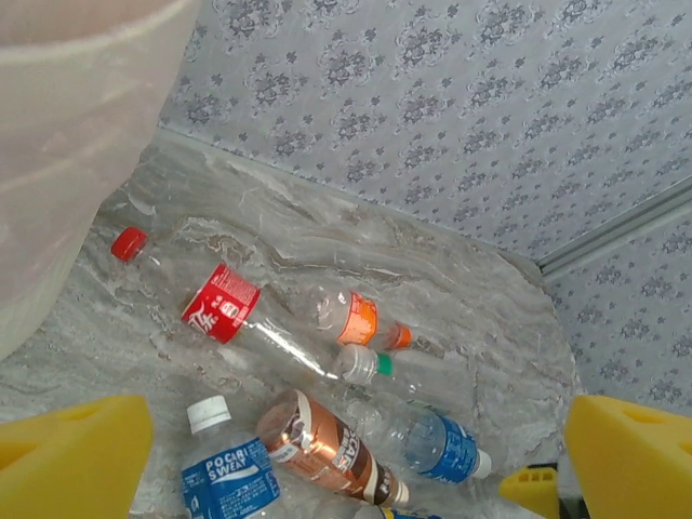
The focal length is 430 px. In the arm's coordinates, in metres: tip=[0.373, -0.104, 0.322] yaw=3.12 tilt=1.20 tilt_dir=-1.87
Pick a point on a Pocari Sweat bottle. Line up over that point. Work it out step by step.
Pocari Sweat bottle: pixel (229, 481)
Spot straight below the gripper: below the image
Offset right in the image ~ 0.061 m
Offset up in the image ~ 0.031 m
Image right, in the arm's axes = (cos(yaw), sin(yaw)) = (cos(3.12), sin(3.12)) = (-1.000, 0.022)
Image up, in the arm's axes = (-sin(yaw), cos(yaw)) = (-0.022, -1.000)
Move = offset right * image right + offset up * image up = 0.061 * (-1.000, 0.022) + 0.031 * (-0.022, -1.000) = (-0.062, -0.030) m
Target = tip + move = (0.373, -0.104) + (-0.062, -0.030) = (0.311, -0.134) m
Length of the move = sqrt((-0.062)**2 + (-0.030)**2) = 0.069 m
Lined up before moving (within 0.02 m)? 0.069 >= 0.02, so no
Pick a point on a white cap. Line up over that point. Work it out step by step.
White cap: pixel (210, 411)
Spot straight below the gripper: below the image
Offset right in the image ~ 0.041 m
Offset up in the image ~ 0.081 m
Image right, in the arm's axes = (cos(yaw), sin(yaw)) = (cos(3.12), sin(3.12)) = (-1.000, 0.022)
Image up, in the arm's axes = (-sin(yaw), cos(yaw)) = (-0.022, -1.000)
Move = offset right * image right + offset up * image up = 0.041 * (-1.000, 0.022) + 0.081 * (-0.022, -1.000) = (-0.043, -0.080) m
Target = tip + move = (0.373, -0.104) + (-0.043, -0.080) = (0.330, -0.184) m
Length of the move = sqrt((-0.043)**2 + (-0.080)**2) = 0.091 m
Lined up before moving (within 0.02 m)? 0.091 >= 0.02, so no
